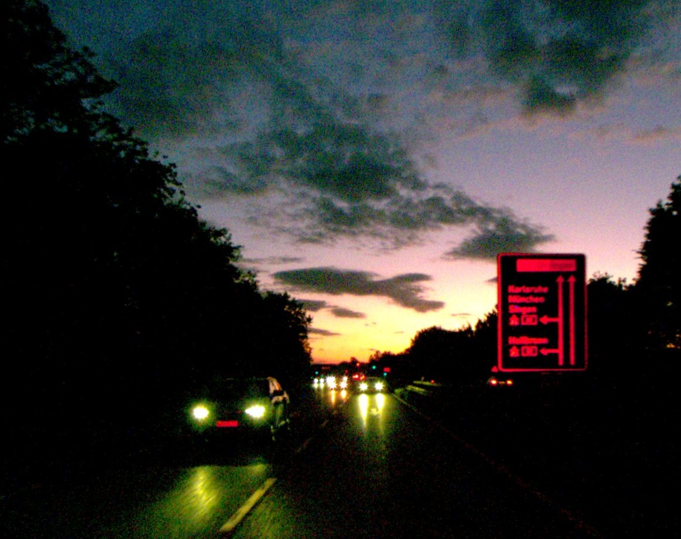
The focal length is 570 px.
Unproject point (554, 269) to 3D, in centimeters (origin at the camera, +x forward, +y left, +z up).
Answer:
(1588, -592, -2)

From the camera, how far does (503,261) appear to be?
15.9 m

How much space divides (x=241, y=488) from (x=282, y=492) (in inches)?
32.0

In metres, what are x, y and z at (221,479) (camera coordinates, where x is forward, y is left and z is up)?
(9.23, 2.03, -3.49)

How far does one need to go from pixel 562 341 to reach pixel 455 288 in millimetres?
3315

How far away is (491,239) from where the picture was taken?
15994 millimetres

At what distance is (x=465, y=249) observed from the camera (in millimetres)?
16084

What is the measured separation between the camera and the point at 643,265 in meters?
34.5

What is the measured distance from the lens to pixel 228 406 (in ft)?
43.6

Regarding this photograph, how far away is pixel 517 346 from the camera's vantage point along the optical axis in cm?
1552

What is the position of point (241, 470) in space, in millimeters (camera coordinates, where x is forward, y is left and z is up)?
(10000, 1817, -3625)

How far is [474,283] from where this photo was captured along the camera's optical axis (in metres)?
16.0

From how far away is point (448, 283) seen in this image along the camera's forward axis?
1618 cm

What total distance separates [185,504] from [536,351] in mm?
11078

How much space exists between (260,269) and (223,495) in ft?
150

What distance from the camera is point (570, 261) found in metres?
15.9

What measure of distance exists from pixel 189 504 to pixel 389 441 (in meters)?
6.99
